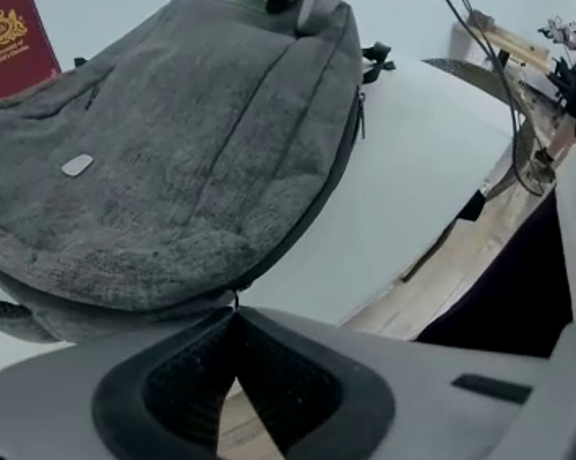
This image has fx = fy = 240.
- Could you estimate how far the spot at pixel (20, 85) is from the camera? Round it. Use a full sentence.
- The spot at pixel (20, 85) has a depth from the camera of 23 cm.
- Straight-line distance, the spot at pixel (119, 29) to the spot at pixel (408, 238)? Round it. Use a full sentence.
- The segment joining the spot at pixel (119, 29) and the spot at pixel (408, 238) has a length of 60 cm.
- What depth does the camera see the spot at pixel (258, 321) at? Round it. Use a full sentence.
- From the viewpoint of this photo, the spot at pixel (258, 321) is 10 cm away.
